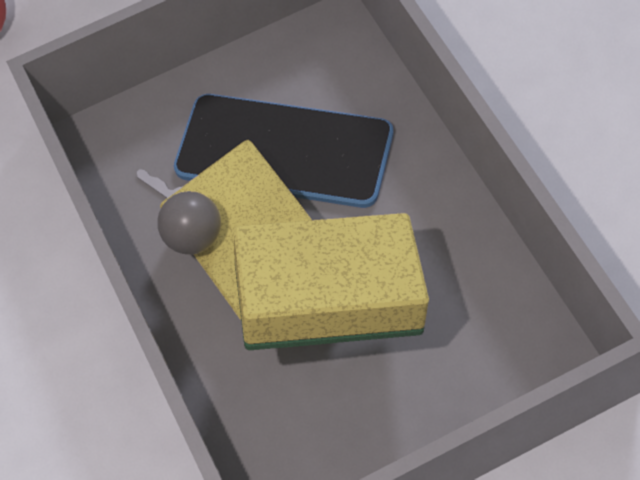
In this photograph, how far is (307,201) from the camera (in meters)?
0.892

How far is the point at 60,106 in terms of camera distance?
0.932 meters

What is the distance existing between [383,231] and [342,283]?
47 mm

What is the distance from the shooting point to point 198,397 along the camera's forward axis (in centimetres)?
83.1

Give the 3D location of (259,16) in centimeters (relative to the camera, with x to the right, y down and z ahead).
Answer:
(-4.4, -16.2, 95.4)

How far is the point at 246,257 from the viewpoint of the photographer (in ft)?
2.523

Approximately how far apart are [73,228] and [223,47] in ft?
0.575

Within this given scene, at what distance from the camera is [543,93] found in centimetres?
91.9

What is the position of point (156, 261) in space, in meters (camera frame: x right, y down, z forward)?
(-0.110, 0.014, 0.881)

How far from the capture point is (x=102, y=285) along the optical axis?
2.887ft

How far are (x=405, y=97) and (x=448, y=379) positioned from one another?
0.706ft

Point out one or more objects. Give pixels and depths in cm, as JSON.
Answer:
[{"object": "phone", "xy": [292, 146], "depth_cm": 90.5}]

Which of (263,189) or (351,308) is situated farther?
(263,189)

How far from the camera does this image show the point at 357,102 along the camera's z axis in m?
0.927

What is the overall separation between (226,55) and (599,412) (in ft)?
1.222

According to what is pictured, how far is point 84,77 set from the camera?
919 mm

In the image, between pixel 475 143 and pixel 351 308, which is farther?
pixel 475 143

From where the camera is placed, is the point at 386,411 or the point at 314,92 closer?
the point at 386,411
